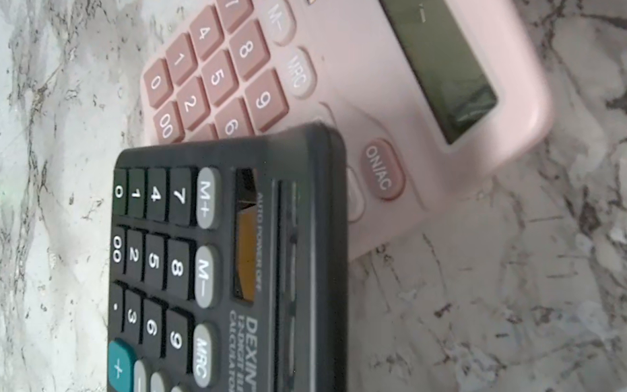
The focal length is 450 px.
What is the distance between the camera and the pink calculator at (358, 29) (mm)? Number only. 135
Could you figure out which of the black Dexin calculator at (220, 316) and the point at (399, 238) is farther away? point at (399, 238)
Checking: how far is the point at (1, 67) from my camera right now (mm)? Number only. 294
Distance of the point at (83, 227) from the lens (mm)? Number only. 232
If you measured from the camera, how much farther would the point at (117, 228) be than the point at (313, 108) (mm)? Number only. 30
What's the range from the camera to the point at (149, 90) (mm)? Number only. 201
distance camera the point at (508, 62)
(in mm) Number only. 102
